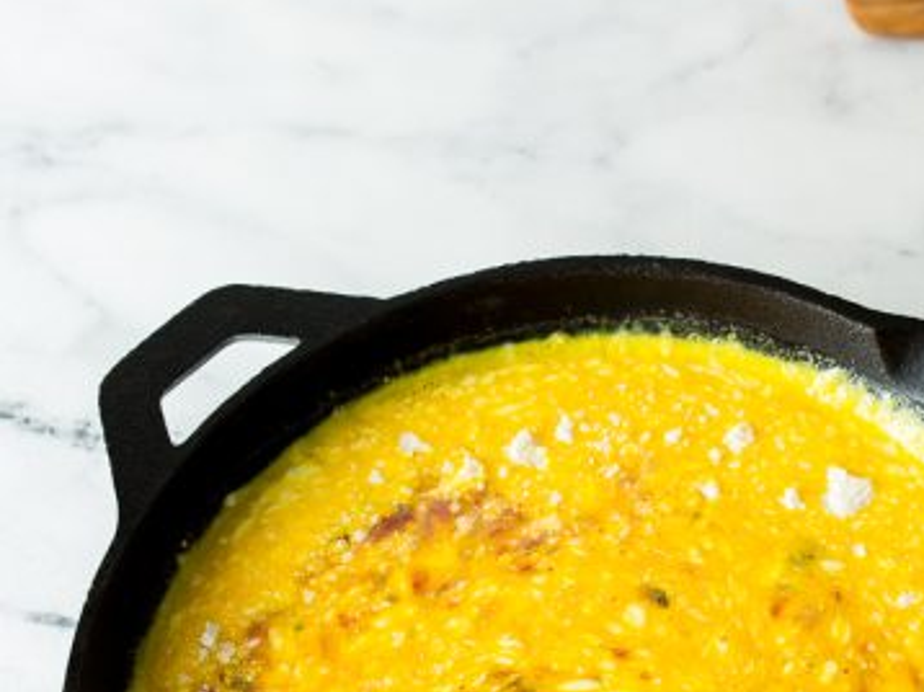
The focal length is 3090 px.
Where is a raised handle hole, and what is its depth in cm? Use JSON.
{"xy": [218, 380], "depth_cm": 83.5}
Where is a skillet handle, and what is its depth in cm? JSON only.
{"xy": [189, 355], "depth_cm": 74.9}
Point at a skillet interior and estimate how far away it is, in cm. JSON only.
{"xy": [494, 321], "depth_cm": 77.1}
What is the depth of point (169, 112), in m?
0.90
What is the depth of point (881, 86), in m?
0.88
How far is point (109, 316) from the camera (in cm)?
86.0
